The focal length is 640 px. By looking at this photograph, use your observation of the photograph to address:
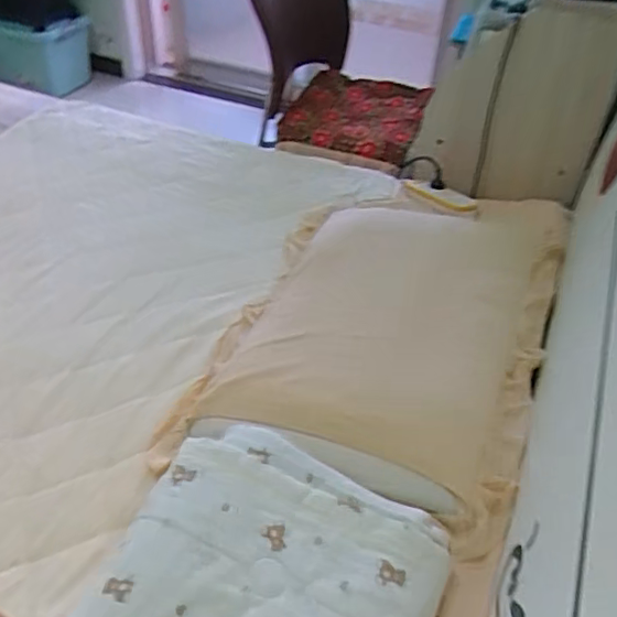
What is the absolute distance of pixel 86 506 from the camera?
2.845 ft

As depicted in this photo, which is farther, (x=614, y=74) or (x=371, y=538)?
(x=614, y=74)

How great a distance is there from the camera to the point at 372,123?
187.0 cm

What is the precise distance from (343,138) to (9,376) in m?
1.075

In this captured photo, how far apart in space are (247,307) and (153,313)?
0.177 metres

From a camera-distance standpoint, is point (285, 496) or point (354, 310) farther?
point (354, 310)

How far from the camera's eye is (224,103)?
2.786 metres

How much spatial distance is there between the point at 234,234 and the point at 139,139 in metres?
0.489

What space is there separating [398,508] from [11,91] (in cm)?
158.0

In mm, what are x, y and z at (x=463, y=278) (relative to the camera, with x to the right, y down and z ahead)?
(278, -54, 1154)

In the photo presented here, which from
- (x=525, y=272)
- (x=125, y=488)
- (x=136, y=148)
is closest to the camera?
(x=125, y=488)

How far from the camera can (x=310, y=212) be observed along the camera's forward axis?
1408 mm

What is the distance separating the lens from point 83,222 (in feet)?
4.642

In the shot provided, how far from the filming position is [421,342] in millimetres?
1026

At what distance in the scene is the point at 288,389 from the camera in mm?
940

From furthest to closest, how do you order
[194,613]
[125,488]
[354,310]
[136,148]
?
[136,148], [354,310], [125,488], [194,613]

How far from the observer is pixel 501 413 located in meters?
0.947

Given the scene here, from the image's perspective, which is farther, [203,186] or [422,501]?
[203,186]

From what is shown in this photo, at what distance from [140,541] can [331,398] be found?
0.314 m

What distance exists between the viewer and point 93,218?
141.8 cm

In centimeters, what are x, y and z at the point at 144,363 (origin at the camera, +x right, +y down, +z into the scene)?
(-27.7, 9.2, 108.5)

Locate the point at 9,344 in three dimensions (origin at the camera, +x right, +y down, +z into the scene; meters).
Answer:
(-0.517, 0.062, 1.109)

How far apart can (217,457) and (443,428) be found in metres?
0.318
